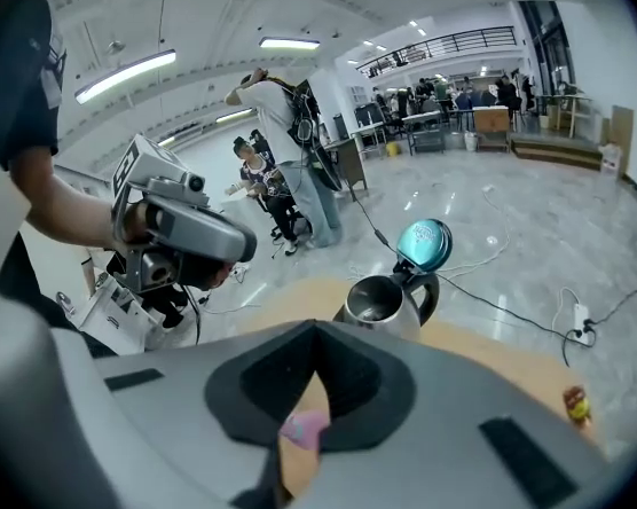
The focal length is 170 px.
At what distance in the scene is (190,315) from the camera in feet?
5.25

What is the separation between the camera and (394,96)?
294.5 centimetres

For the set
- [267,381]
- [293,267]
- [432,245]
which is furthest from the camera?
[293,267]

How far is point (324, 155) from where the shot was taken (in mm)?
1325

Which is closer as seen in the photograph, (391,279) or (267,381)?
(267,381)

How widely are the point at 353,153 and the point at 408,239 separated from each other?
2.19 m

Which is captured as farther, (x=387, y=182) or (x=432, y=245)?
(x=387, y=182)

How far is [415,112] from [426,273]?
457.2cm

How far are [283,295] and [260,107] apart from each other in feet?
4.33

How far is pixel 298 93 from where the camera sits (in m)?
0.98

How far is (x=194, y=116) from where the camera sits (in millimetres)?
2770

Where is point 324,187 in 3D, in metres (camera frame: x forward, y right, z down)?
(1.530, 0.058, -0.621)

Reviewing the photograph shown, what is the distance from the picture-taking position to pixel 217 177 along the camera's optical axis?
4.16 metres

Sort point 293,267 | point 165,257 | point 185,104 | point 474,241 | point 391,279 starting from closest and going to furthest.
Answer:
point 165,257 → point 391,279 → point 474,241 → point 293,267 → point 185,104

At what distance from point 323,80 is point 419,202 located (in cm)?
410.6

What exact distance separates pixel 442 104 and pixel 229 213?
513.5 centimetres

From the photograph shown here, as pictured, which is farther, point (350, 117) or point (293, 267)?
point (350, 117)

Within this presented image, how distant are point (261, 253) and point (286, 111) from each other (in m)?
1.54

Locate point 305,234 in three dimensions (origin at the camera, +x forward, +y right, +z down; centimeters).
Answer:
(203.1, -15.7, -23.6)

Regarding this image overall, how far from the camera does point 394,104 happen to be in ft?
10.05

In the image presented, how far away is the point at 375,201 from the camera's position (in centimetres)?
205.3

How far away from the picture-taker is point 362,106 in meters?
3.32

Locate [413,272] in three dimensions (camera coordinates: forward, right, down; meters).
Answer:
(0.259, 0.152, 0.030)
